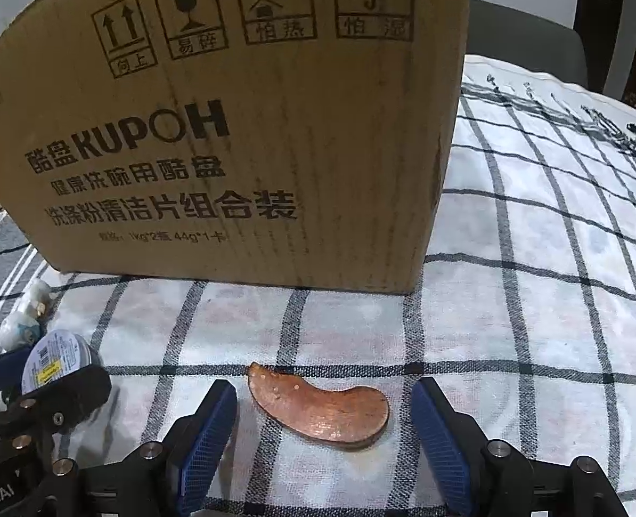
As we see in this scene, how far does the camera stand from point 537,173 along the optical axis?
0.661 ft

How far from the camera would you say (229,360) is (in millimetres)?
130

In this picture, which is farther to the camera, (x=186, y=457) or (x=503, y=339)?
(x=503, y=339)

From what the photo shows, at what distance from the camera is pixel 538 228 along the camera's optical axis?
0.165 metres

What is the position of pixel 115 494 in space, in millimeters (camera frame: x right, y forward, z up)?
(-50, 53, -55)

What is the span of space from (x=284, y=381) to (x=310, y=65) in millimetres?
102

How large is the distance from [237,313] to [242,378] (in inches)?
1.25

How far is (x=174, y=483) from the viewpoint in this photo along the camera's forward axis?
2.37 inches

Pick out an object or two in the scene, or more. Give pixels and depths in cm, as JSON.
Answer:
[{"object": "checked cloth", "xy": [584, 305], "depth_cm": 12.9}, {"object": "tin", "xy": [54, 361], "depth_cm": 11.5}]

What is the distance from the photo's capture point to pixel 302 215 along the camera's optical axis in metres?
0.110

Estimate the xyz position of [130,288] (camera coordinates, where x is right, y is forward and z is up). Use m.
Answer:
(-0.104, 0.161, -0.014)

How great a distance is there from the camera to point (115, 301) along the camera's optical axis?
0.156m

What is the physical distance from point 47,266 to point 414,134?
253mm

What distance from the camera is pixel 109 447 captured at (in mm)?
105

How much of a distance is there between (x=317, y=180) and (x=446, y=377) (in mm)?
89

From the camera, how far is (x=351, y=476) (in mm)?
96

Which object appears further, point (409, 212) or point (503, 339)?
point (503, 339)

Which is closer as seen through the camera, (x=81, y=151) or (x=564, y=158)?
(x=81, y=151)
